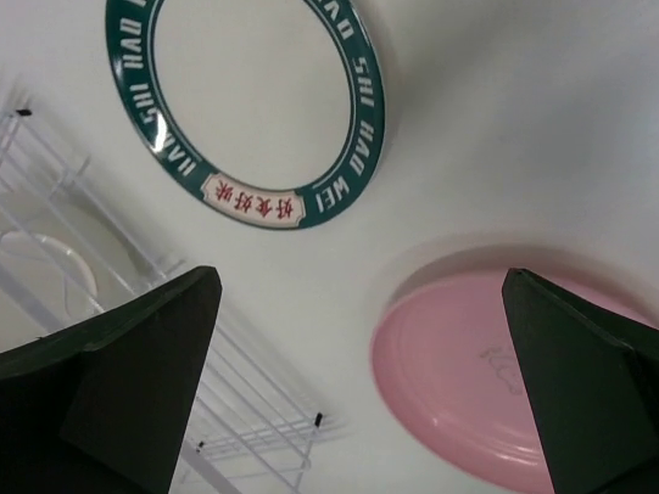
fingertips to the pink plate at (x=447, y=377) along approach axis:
2.0 in
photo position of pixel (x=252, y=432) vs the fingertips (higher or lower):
lower
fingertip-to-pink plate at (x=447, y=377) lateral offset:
2.4 in right
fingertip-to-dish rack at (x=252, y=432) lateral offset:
4.7 in left
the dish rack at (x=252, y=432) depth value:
20.2 in
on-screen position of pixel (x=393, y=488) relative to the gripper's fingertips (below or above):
below
